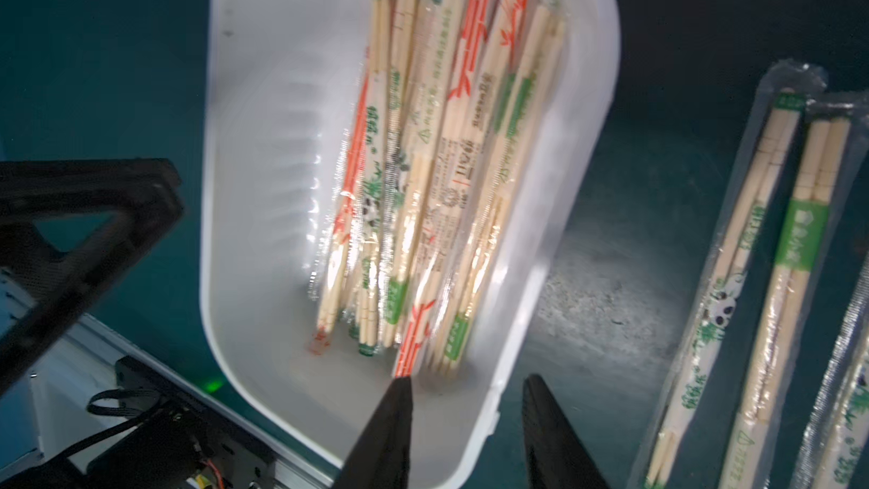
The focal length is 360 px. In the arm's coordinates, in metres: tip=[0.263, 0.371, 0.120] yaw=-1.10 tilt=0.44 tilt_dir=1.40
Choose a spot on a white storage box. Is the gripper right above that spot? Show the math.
White storage box: at (290, 2)
Spot straight below the gripper: (502, 325)
Gap right in the picture ≈ -0.116 m
Gap up in the picture ≈ 0.122 m
Picture right, in the arm's axes = (cos(yaw), sin(yaw)) = (cos(-1.10), sin(-1.10)) = (0.454, -0.891)
Picture up, in the arm's axes = (-sin(yaw), cos(yaw)) = (0.891, 0.454)
Move = gap right · picture right + gap up · picture up = -0.116 · (0.454, -0.891) + 0.122 · (0.891, 0.454) = (0.056, 0.159) m
Goal = tip + move = (0.263, 0.371) + (0.056, 0.159) = (0.319, 0.530) m
Length of the move = √(0.056² + 0.159²) = 0.169 m
Lined up (within 0.02 m)? 0.169 ≥ 0.02, so no
